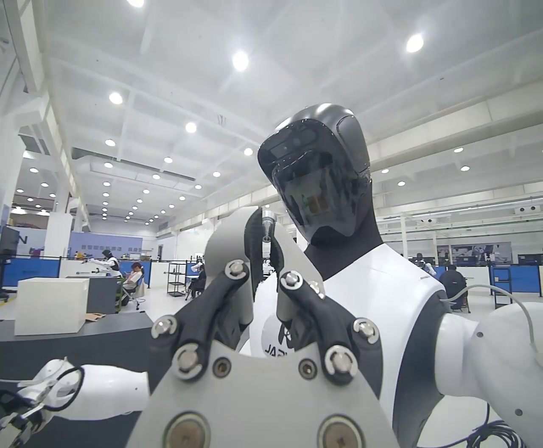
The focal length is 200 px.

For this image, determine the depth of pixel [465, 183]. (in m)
4.80

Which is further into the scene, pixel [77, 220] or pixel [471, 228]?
pixel [77, 220]

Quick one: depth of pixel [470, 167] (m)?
4.34

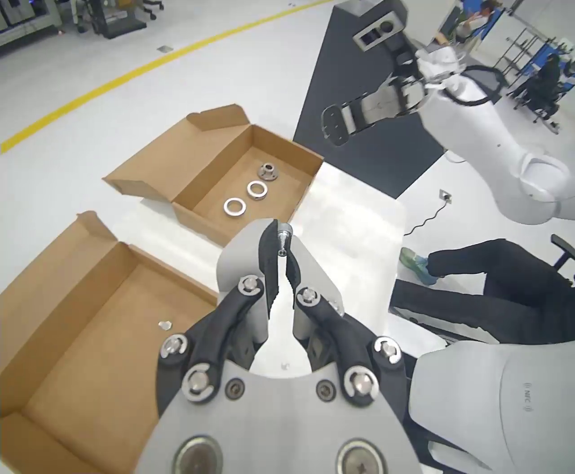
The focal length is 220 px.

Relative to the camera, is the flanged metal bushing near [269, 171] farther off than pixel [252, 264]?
yes

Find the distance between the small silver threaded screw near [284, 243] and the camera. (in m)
0.13

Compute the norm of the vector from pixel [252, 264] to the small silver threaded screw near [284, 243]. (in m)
0.04

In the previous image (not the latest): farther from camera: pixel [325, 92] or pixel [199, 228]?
pixel [199, 228]

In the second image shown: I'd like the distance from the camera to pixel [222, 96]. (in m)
1.86

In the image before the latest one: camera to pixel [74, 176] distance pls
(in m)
6.18

